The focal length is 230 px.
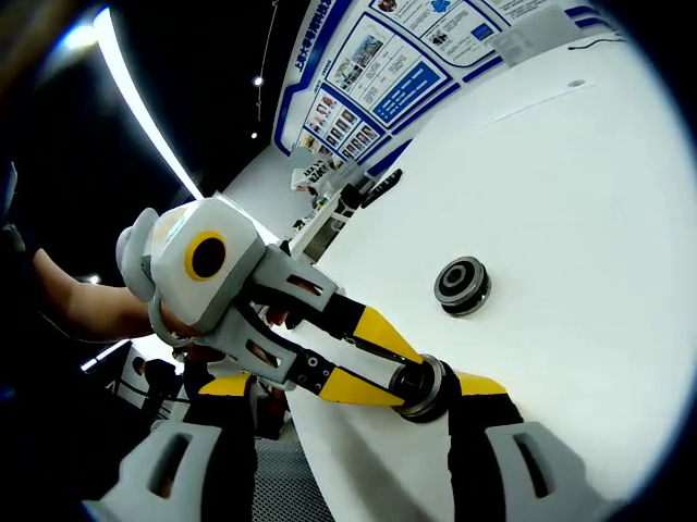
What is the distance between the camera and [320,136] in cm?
314.0

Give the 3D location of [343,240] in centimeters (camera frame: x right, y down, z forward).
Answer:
(-2.4, -7.7, 60.1)

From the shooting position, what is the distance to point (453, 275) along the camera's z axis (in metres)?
0.160

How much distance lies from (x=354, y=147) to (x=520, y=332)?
3418 millimetres

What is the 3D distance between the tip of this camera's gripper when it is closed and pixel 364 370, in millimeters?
80

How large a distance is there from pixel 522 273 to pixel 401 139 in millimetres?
2835

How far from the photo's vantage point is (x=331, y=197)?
6.907 feet

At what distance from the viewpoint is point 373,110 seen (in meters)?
2.224

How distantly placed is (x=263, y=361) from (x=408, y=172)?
540 millimetres

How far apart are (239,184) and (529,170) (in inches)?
188.42

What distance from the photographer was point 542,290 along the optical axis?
4.15 inches

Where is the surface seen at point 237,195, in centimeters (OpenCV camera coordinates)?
(-225.0, -147.2, 396.7)

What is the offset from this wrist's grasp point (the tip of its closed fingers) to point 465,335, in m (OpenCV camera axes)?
(0.072, -0.018, 0.013)

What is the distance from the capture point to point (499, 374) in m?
0.100

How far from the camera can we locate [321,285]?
0.145 m

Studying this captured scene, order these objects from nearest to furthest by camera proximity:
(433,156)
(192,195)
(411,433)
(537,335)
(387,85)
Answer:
(537,335) → (411,433) → (433,156) → (387,85) → (192,195)

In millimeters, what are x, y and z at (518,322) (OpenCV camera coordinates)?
(99, 31, 110)

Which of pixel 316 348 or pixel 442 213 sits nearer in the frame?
pixel 442 213

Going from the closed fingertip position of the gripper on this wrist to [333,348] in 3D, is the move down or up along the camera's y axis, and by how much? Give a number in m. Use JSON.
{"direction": "down", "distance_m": 0.034}

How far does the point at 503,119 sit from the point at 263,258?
1.460 feet

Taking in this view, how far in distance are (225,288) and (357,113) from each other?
299.0 centimetres

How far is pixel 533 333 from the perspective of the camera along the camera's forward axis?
0.318 feet

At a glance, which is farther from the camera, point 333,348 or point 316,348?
point 316,348

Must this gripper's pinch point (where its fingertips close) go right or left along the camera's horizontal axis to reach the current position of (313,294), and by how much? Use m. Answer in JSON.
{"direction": "left", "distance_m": 0.029}

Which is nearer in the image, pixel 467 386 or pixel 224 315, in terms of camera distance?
pixel 467 386

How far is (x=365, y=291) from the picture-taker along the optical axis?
1.001 feet

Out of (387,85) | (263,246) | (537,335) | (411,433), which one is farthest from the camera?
(387,85)
